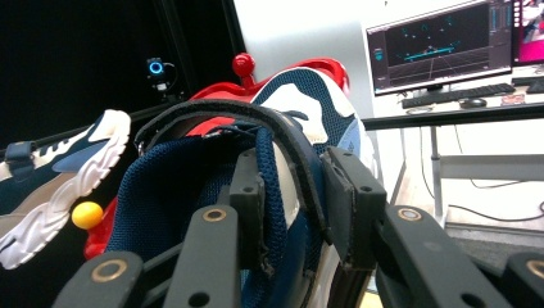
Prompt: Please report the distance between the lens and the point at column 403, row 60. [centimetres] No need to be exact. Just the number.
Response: 142

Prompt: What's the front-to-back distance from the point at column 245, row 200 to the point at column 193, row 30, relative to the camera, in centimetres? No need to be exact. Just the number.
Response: 139

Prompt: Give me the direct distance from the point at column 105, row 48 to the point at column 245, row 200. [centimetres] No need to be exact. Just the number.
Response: 145

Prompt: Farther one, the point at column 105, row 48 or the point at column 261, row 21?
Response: point at column 261, row 21

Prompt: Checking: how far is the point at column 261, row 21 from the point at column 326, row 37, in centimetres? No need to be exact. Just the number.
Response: 41

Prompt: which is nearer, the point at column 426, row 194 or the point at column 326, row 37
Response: point at column 326, row 37

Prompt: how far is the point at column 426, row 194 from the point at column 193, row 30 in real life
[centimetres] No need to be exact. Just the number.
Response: 175

